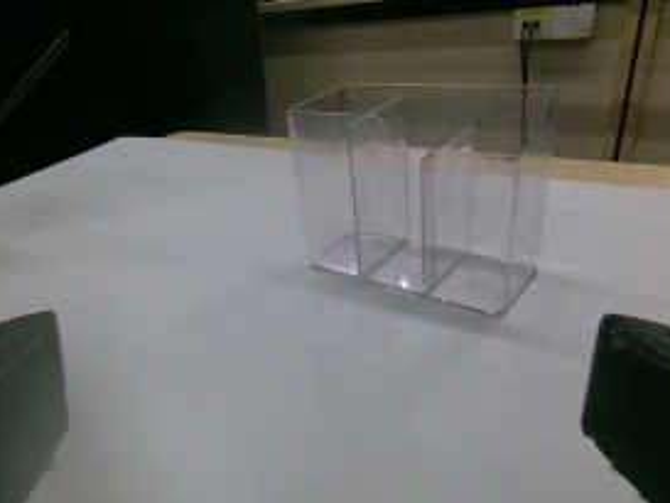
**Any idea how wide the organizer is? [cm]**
13.0 centimeters, roughly.

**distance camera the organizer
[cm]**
I'd estimate 25.6 centimeters.

